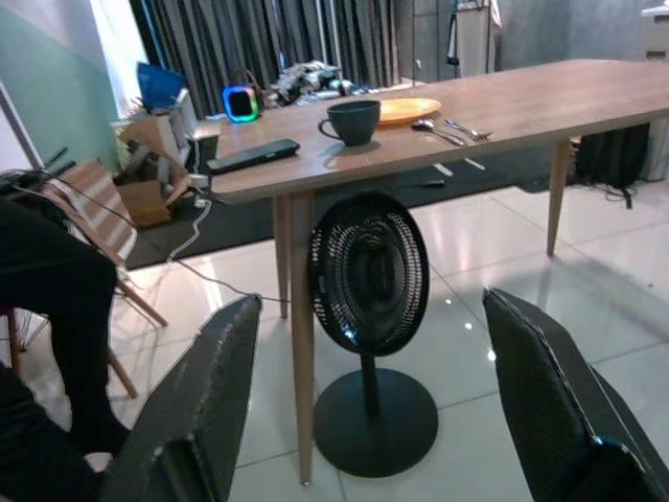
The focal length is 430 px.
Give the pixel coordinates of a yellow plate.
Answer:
[408,108]

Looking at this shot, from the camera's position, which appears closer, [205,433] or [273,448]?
[205,433]

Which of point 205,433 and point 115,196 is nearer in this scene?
point 205,433

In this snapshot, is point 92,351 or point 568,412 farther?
point 92,351

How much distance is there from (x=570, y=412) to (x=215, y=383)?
61mm

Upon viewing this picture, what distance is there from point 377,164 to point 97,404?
2.648 ft

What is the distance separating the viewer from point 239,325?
0.094m

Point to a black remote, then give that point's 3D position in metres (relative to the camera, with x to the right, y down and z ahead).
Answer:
[254, 156], at (-0.136, -0.147, 0.677)

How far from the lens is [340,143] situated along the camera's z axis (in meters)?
0.736

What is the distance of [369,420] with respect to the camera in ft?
3.220

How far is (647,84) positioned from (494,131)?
17.53 inches

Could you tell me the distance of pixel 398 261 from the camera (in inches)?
31.71

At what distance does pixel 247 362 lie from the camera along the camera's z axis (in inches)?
3.89

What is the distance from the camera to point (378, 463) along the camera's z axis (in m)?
0.890

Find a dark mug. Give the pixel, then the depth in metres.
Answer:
[352, 120], 0.675 metres

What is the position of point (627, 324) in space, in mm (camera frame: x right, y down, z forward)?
(817, 216, 1202)

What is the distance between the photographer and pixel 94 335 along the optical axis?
0.864m

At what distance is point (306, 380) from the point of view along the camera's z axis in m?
0.818

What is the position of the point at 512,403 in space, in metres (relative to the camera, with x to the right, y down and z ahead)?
(0.036, 0.032, 0.088)

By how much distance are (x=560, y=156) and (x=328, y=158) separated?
0.979 meters
